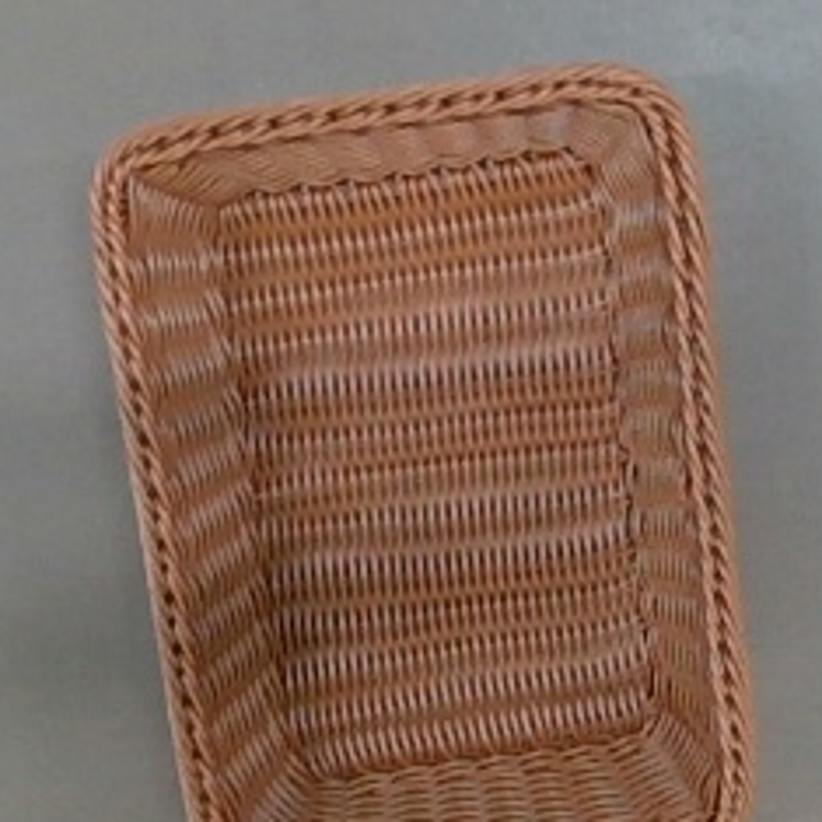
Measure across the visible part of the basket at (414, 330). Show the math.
Physical size ≈ 24.2 cm
Edge pixels: (141, 527), (720, 454)
Size in pixels = √((720 − 141)² + (527 − 454)²) = 584 px
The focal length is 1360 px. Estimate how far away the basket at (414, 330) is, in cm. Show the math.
Depth = focal length × physical size / size in pixels = 1360 × 24.2 / 584 = 56.4 cm
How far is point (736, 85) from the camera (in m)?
0.59
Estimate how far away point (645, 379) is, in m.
0.58
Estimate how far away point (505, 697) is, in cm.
63.4
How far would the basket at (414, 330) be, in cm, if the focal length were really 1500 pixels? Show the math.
Depth = focal length × physical size / size in pixels = 1500 × 24.2 / 584 = 62.2 cm
